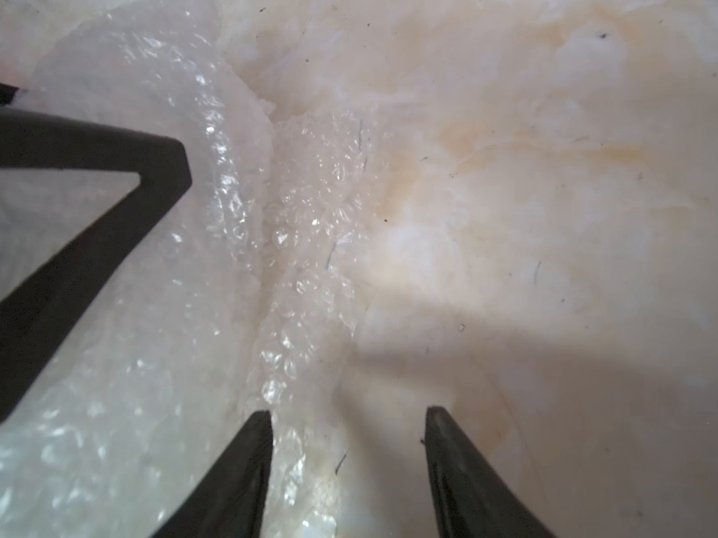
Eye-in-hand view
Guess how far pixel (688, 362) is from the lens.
3.9 inches

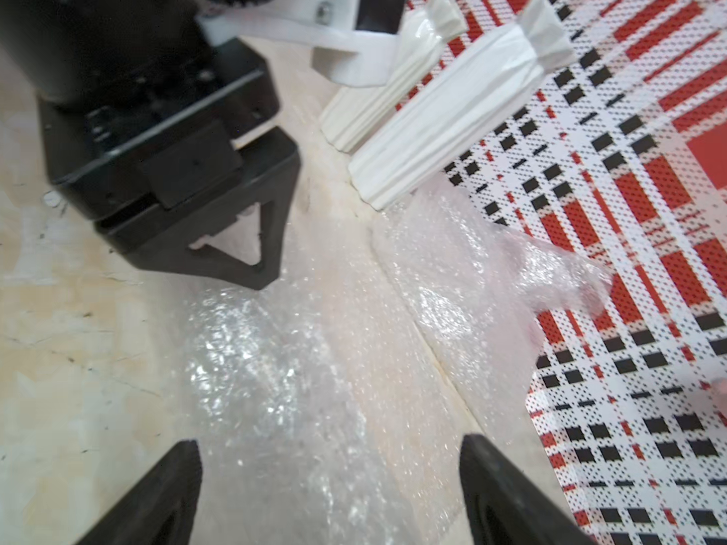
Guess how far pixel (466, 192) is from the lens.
25.7 inches

